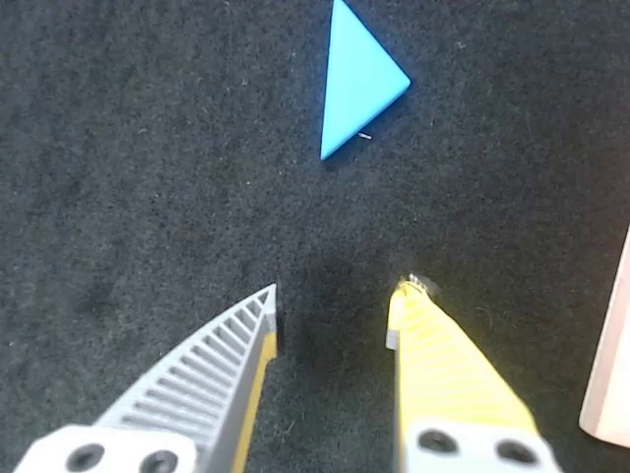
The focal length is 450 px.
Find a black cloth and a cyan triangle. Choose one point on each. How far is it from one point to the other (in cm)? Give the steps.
Black cloth: pixel (119, 148), depth ~ 14.5 cm
Cyan triangle: pixel (359, 80), depth ~ 13.6 cm
Difference in the image plane ~ 7.9 cm
Depth difference = 14.5 - 13.6 = 0.9 cm
Total distance = sqrt(difference in the image plane**2 + depth difference**2) = sqrt(7.9**2 + 0.9**2) = 8.0 cm
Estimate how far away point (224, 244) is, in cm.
14.4
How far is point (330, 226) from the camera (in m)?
0.143
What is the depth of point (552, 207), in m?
0.141
